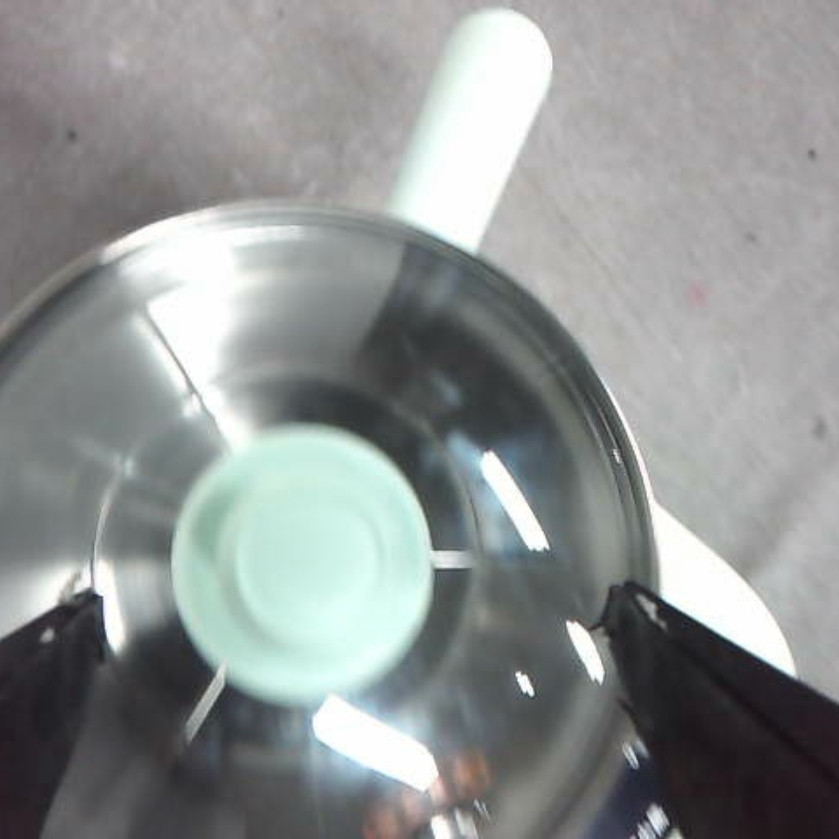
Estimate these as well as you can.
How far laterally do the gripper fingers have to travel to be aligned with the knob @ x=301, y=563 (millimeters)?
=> 10 mm to the left
